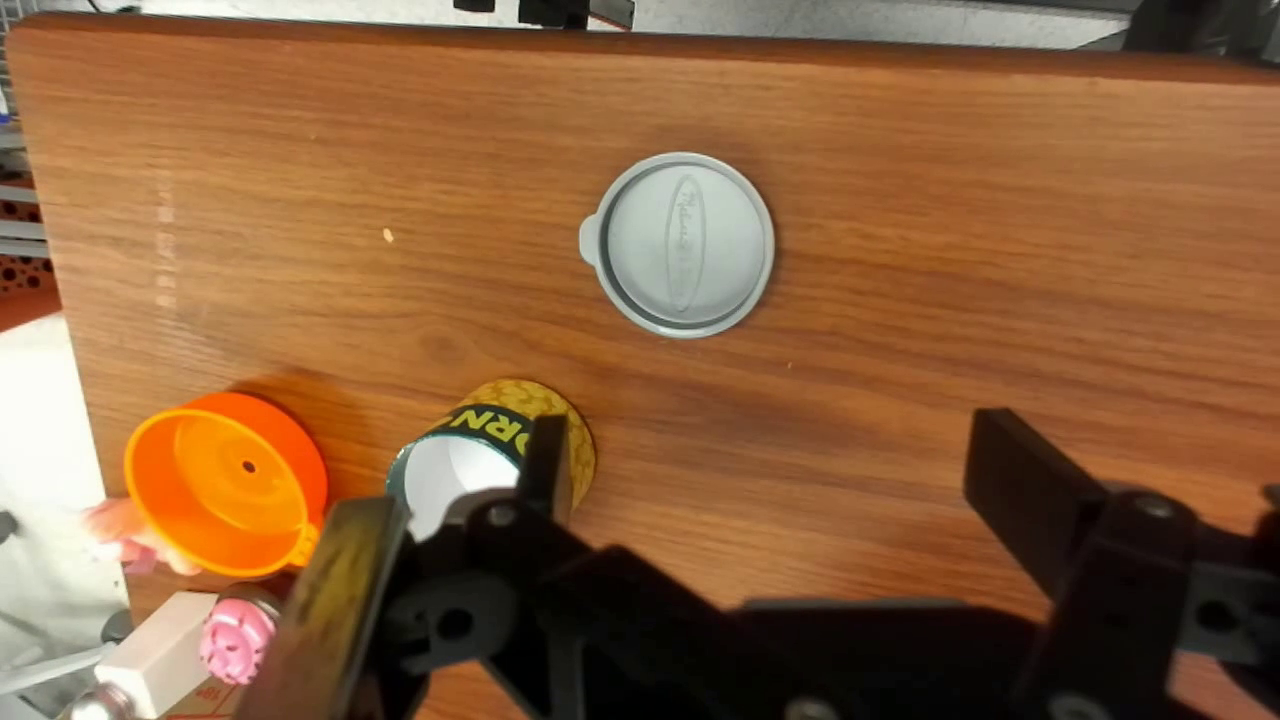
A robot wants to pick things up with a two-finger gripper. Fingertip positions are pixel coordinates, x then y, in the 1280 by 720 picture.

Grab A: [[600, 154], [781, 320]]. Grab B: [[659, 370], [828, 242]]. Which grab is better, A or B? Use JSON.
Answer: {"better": "A", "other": "slips"}

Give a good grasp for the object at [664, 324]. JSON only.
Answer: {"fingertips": [[611, 142], [755, 344]]}

